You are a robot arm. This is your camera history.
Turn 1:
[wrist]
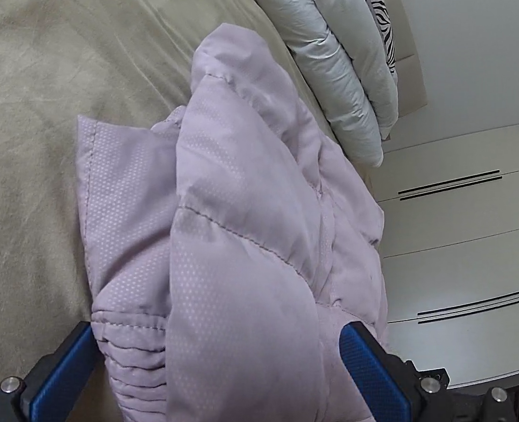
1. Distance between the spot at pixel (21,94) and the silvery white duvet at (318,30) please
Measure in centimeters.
approx. 69.3 cm
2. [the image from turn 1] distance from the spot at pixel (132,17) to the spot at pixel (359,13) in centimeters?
approx. 64.6 cm
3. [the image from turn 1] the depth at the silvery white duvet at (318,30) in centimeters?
approx. 59.6 cm
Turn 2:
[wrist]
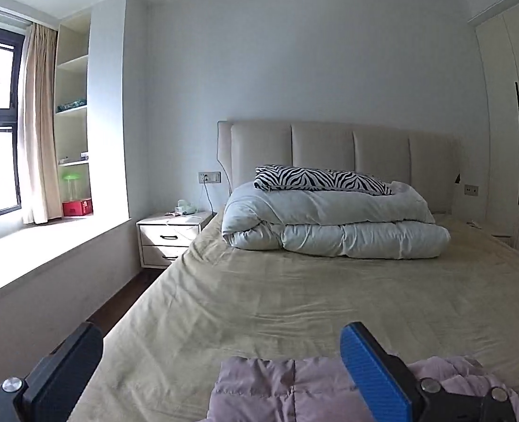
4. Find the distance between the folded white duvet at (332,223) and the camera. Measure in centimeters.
approx. 110.6 cm
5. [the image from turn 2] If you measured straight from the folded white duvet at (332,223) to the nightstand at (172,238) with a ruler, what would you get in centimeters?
approx. 108.1 cm
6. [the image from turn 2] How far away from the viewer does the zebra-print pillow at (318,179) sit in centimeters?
approx. 114.9 cm
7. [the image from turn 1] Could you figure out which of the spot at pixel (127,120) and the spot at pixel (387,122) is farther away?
the spot at pixel (387,122)
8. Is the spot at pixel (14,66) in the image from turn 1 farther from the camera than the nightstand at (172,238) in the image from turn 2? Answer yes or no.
no
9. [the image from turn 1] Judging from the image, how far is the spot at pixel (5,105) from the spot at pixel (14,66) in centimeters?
approx. 2.1 cm
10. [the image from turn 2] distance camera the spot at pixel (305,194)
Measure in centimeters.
approx. 112.7 cm
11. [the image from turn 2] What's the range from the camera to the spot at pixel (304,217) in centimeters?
approx. 111.1 cm
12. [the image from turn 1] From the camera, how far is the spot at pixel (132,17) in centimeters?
approx. 14.9 cm
